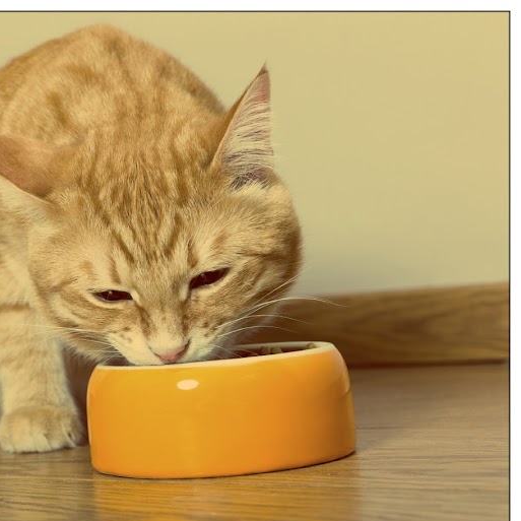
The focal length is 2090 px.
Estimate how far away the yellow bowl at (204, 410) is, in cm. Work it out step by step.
Edge pixels: (87, 432), (353, 398)
Physical span ≈ 11.5 cm
Span in the image = √((353 − 87)² + (432 − 398)²) = 268 px
Depth = focal length × physical span ÷ span in the image = 2090 × 11.5 ÷ 268 = 89.7 cm
